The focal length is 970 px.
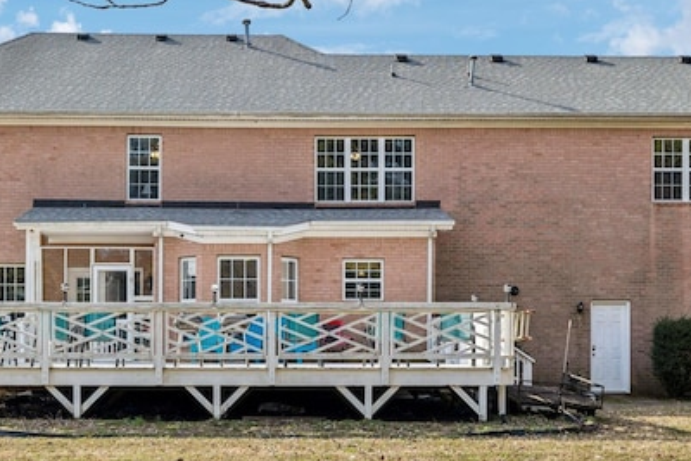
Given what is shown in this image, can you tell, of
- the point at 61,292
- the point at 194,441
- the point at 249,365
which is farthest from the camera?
the point at 61,292

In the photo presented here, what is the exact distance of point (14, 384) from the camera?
14.9 metres

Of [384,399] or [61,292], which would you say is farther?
[61,292]

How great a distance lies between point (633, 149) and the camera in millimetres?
22099

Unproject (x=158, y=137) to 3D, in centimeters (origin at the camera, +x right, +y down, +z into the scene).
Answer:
(-424, -211, 2185)

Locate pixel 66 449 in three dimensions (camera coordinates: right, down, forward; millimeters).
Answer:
(-3547, 2789, 12159)

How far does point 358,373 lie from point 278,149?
323 inches

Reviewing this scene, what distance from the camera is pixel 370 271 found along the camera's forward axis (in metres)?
20.2

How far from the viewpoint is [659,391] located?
21.6m

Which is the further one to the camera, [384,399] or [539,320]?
[539,320]

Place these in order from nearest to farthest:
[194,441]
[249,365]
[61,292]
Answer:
[194,441]
[249,365]
[61,292]

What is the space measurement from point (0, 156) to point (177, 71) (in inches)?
188

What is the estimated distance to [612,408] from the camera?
1800 cm

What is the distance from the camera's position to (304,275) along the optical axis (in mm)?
19972

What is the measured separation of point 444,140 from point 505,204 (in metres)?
1.99

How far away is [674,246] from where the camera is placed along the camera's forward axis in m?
21.9

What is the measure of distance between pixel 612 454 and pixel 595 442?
112 centimetres

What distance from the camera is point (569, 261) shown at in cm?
2179

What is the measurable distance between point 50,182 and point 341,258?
6860mm

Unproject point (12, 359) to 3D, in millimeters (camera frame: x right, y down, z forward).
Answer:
(-5890, 2294, 16964)

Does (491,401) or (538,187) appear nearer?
(491,401)

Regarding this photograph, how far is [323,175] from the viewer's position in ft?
72.4

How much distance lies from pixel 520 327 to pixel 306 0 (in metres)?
12.7
